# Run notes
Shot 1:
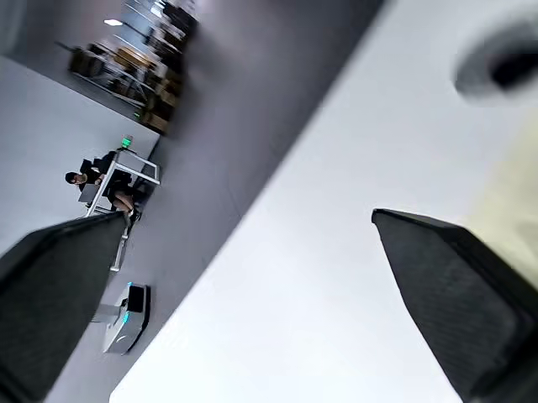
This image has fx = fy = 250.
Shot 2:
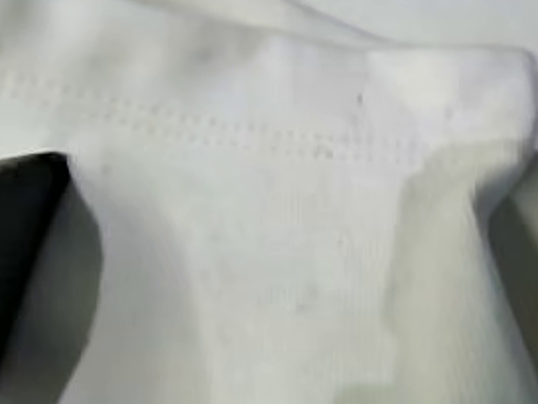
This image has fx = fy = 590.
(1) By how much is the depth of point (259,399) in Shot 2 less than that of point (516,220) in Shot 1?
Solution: 59 mm
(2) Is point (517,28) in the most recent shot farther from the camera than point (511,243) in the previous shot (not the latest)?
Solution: no
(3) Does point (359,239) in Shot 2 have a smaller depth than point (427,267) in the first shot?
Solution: no
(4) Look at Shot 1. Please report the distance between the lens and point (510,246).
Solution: about 148 mm
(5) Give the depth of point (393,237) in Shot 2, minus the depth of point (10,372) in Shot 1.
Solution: 47 mm
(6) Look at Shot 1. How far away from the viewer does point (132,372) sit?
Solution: about 595 mm
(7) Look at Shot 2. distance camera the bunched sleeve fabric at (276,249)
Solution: about 97 mm
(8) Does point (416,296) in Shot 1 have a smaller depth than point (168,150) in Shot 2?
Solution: yes
